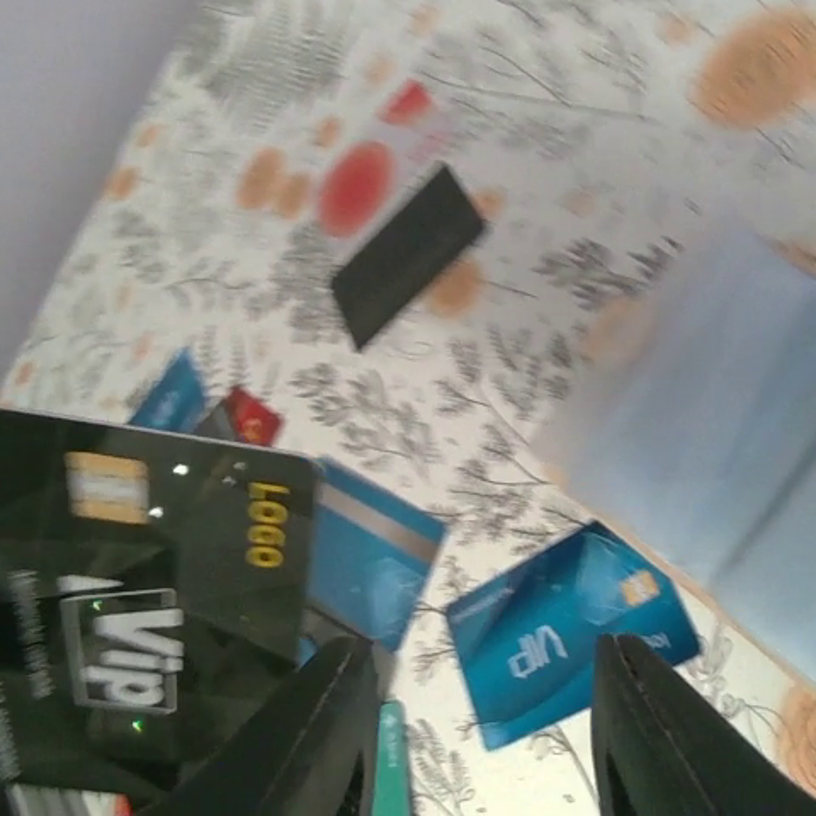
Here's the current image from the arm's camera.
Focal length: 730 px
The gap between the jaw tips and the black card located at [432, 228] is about 26.8 cm.
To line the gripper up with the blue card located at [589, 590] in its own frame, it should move 3.1 cm right and 8.6 cm down.
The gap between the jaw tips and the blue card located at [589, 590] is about 15.4 cm.
